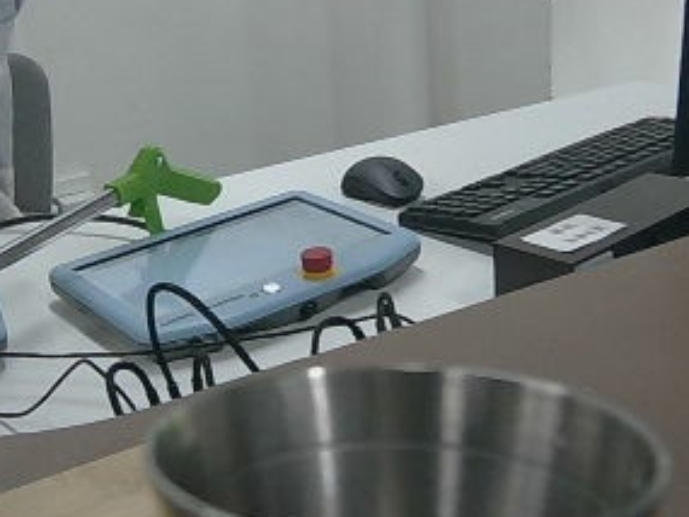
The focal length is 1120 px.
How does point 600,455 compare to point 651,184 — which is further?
point 651,184

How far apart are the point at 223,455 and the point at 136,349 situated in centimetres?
75.4

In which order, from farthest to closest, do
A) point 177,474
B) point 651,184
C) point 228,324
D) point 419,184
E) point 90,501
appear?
point 419,184 > point 651,184 > point 228,324 > point 90,501 > point 177,474

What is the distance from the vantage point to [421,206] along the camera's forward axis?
1188mm

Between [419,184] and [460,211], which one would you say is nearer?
[460,211]

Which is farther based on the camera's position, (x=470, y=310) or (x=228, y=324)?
(x=228, y=324)

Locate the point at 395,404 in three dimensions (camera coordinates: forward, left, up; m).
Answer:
(0.229, -0.010, -0.029)

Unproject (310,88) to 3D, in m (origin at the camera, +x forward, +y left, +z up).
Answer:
(2.912, 0.088, 0.445)

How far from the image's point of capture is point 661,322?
70.2 centimetres

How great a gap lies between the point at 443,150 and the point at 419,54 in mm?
1261

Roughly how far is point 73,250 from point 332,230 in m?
0.277

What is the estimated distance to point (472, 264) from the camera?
1.072 metres

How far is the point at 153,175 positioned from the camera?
3.593 ft

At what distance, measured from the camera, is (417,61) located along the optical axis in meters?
2.666

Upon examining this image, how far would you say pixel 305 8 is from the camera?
2840 mm

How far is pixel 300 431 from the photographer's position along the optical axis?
218 millimetres

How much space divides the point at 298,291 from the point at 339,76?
2009 mm

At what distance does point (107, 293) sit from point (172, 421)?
815 mm

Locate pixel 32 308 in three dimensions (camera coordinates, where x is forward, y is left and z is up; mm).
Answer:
(1041, 291, -46)

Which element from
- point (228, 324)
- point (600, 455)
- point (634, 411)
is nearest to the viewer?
point (600, 455)

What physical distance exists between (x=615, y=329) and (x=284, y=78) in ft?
7.374

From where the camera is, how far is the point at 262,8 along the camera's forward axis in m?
2.774

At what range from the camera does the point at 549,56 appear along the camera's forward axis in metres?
2.370
